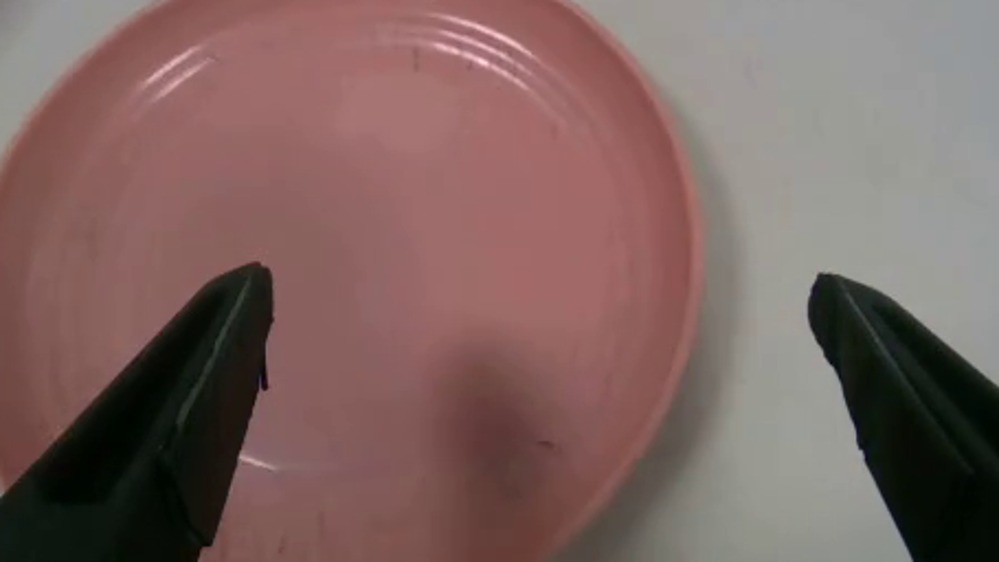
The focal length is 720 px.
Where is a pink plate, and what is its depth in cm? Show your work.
Location: (367, 121)
Opposite edges: (65, 79), (616, 486)
Size in pixels = sqrt((616 - 65)^2 + (486 - 79)^2) = 685 px
Real size: about 18.0 cm
Depth = focal length * real size / size in pixels = 720 * 18.0 / 685 = 18.9 cm
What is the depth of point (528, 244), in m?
0.193
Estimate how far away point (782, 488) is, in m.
0.167
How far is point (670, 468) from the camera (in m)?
0.170
